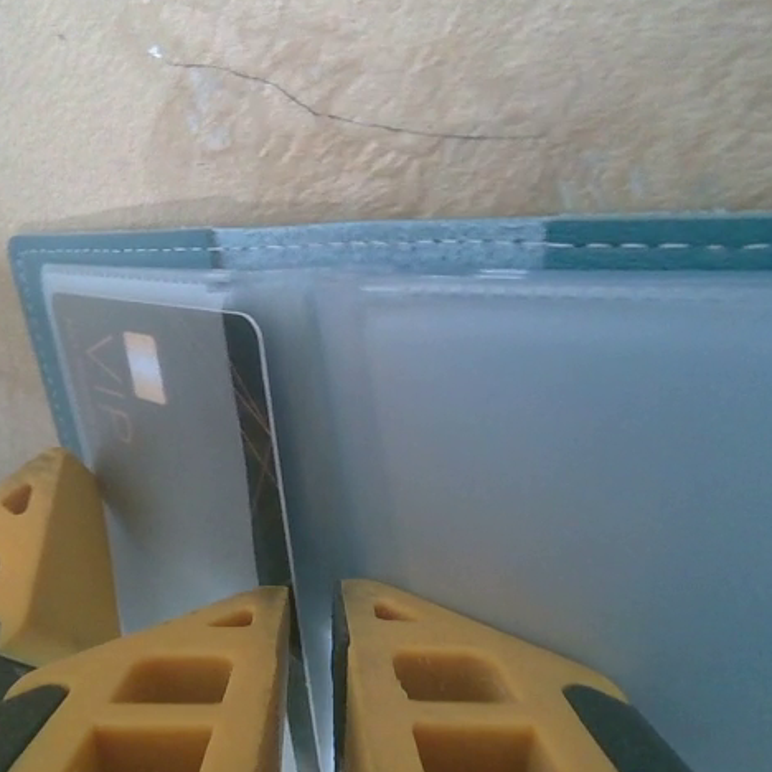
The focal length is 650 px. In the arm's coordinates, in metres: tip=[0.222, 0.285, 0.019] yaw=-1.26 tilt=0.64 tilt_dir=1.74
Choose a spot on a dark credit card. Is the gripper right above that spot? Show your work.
Dark credit card: pixel (254, 464)
Spot straight below the gripper: (328, 599)
Gap right in the picture ~ -0.014 m
Gap up in the picture ~ 0.018 m
Picture right, in the arm's axes = (cos(yaw), sin(yaw)) = (cos(-1.26), sin(-1.26)) = (0.306, -0.952)
Picture up, in the arm's axes = (-sin(yaw), cos(yaw)) = (0.952, 0.306)
Move = gap right * picture right + gap up * picture up = -0.014 * (0.306, -0.952) + 0.018 * (0.952, 0.306) = (0.013, 0.019) m
New position = tip + move = (0.222, 0.285) + (0.013, 0.019) = (0.235, 0.304) m
Distance to move = sqrt(0.013**2 + 0.019**2) = 0.023 m
Lined up (within 0.02 m)? 0.023 >= 0.02, so no
